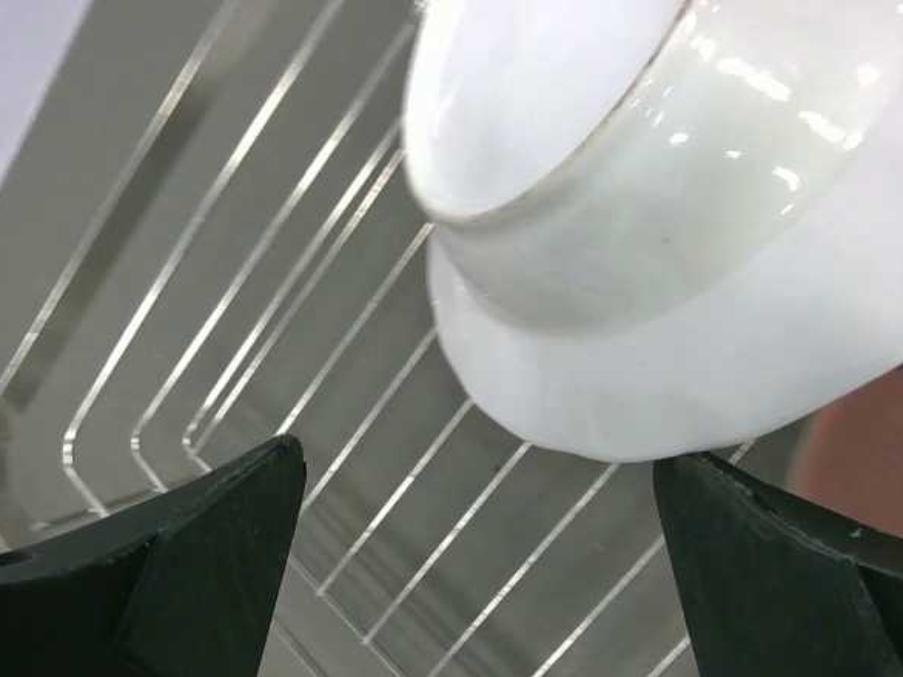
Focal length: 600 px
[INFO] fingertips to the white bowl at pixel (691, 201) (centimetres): 7.6
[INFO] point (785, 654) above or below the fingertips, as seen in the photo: below
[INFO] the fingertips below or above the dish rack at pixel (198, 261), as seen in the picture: below
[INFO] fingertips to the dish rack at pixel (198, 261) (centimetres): 23.8
